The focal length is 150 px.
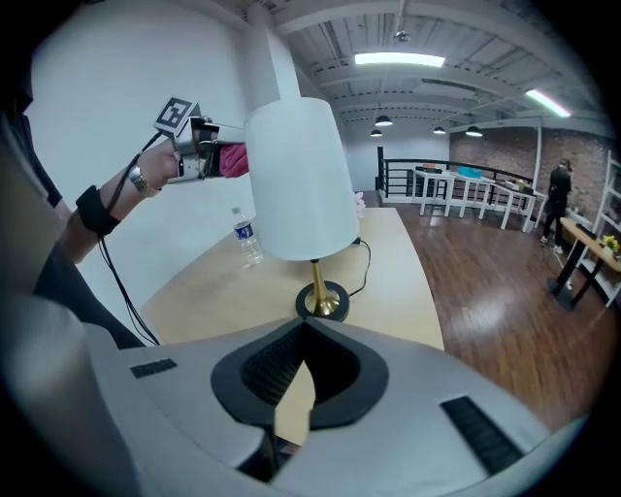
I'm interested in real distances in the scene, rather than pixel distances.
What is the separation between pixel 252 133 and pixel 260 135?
14 millimetres

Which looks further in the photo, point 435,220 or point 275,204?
point 435,220

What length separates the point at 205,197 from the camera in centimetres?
72.3

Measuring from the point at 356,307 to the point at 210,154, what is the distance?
451mm

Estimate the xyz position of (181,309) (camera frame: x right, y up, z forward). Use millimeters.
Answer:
(-436, -221, 394)

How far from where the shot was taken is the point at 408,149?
3.856 m

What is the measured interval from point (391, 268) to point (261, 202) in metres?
0.416

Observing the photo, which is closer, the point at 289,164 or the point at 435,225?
the point at 289,164

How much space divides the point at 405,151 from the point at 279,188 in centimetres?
596.3

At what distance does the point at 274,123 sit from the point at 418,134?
6.216m

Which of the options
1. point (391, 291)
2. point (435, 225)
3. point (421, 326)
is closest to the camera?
point (421, 326)

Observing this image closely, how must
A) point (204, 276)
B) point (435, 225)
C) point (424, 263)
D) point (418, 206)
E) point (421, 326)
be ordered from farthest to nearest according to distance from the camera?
point (418, 206), point (435, 225), point (424, 263), point (204, 276), point (421, 326)

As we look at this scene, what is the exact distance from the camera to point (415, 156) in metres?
3.805

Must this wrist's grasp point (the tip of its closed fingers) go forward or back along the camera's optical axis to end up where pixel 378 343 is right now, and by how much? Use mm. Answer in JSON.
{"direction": "back", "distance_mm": 41}

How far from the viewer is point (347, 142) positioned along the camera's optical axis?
183.60 inches

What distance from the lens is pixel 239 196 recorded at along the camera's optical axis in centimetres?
96.3

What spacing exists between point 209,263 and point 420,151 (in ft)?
20.348

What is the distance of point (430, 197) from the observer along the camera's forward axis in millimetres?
2594

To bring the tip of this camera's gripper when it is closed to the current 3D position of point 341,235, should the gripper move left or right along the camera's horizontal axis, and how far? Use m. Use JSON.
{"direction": "right", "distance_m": 0.049}

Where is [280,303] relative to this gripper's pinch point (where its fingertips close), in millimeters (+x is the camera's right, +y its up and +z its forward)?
(-64, -103, 272)

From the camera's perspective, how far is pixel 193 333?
0.312 meters

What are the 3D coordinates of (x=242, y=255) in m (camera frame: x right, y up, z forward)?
(-0.297, -0.045, 0.637)

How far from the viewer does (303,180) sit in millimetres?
151

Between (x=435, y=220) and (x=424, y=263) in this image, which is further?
(x=435, y=220)

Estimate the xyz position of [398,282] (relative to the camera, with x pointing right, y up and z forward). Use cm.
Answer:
(25.3, -10.3, 36.0)

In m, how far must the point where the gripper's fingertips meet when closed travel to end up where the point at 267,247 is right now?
0.121

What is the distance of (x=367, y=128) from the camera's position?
4.152 meters
